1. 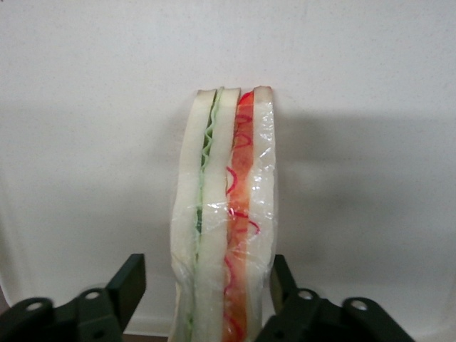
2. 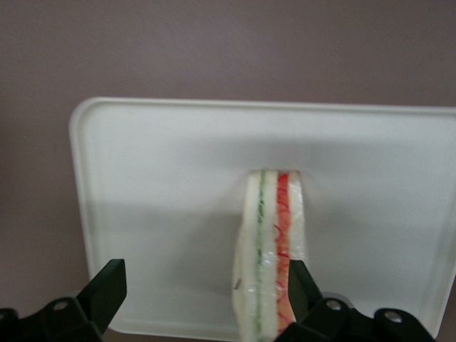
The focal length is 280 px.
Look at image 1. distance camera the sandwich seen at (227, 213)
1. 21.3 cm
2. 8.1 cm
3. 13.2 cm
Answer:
3.
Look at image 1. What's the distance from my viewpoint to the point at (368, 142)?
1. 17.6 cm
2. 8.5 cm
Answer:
1.
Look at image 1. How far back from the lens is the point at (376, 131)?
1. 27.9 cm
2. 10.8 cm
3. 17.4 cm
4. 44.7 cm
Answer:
3.
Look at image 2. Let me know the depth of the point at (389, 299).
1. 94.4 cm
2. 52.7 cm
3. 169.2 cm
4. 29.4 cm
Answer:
4.
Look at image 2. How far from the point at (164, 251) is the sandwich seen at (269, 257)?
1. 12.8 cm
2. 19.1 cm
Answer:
1.
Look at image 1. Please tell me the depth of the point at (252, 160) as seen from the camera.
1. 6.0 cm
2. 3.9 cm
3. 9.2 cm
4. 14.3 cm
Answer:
4.
